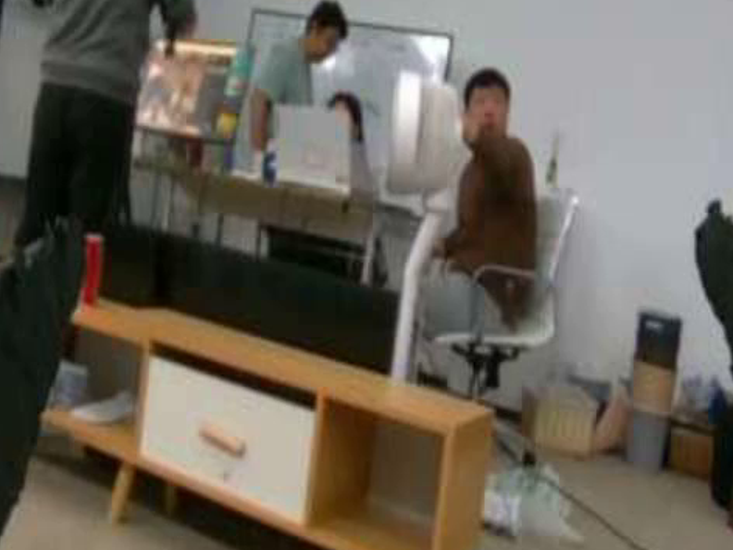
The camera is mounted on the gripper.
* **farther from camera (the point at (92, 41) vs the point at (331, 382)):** The point at (92, 41)
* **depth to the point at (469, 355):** 3.11 m
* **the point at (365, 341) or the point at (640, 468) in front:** The point at (365, 341)
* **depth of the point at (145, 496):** 2.01 m
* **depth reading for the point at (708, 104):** 4.07 m
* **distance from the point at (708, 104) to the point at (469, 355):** 1.93 m
